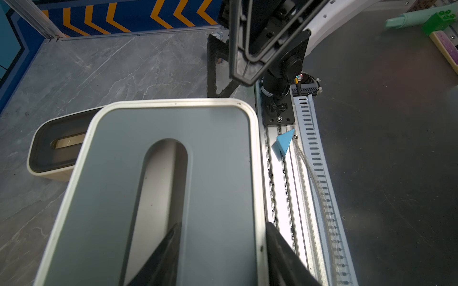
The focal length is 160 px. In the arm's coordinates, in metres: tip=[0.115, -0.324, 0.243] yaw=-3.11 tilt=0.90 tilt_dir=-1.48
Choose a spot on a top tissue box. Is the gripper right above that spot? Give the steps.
Top tissue box: pixel (217, 153)
Going straight down, the gripper lands at: (224, 231)
Error right in the picture ~ -0.003 m
Error up in the picture ~ 0.043 m
Picture right, in the arm's axes = (cos(yaw), sin(yaw)) = (cos(-3.11), sin(-3.11)) = (-1.000, -0.032)
Picture up, in the arm's axes = (-sin(yaw), cos(yaw)) = (0.032, -1.000)
Move = error right * picture right + error up * picture up = -0.003 * (-1.000, -0.032) + 0.043 * (0.032, -1.000) = (0.004, -0.043) m
Goal = tip + move = (0.115, -0.324) + (0.004, -0.043) = (0.119, -0.367) m
Length of the move = sqrt(0.004**2 + (-0.043)**2) = 0.043 m
Lined up (within 0.02 m)? 0.043 >= 0.02, so no
